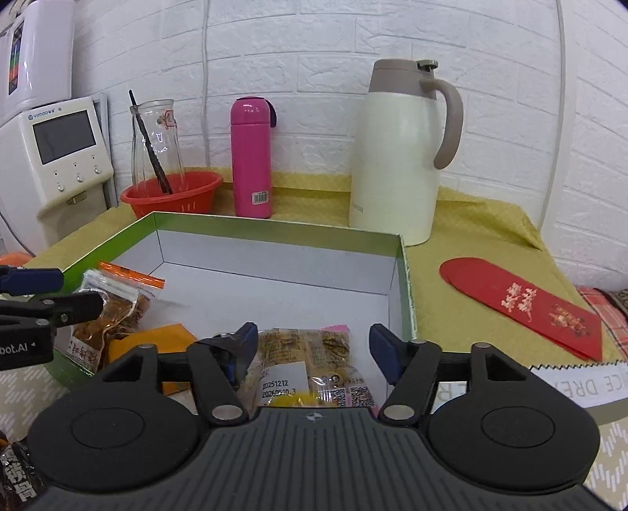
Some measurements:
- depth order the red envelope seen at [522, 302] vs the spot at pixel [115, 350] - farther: The red envelope seen at [522, 302]
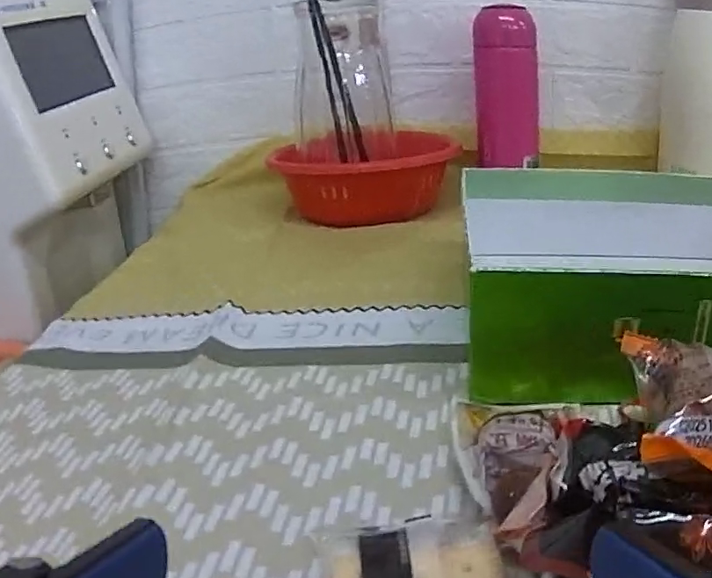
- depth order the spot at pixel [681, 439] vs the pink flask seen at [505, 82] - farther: The pink flask seen at [505, 82]
